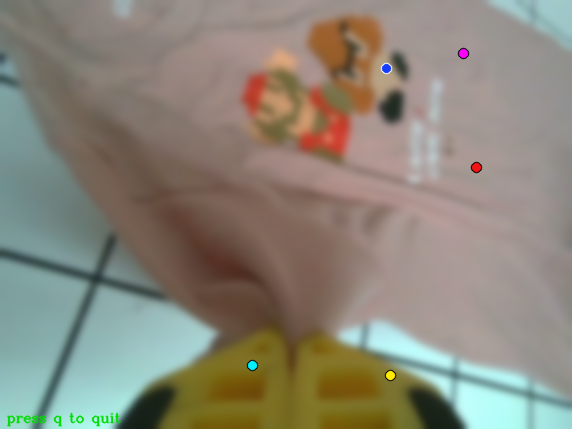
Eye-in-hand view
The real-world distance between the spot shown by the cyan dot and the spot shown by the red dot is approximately 387 mm.
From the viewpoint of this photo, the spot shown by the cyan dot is 72 mm away.
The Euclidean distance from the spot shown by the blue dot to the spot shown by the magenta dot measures 127 mm.
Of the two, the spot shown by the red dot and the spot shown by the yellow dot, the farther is the spot shown by the red dot.
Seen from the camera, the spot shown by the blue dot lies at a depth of 367 mm.
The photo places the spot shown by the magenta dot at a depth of 425 mm.
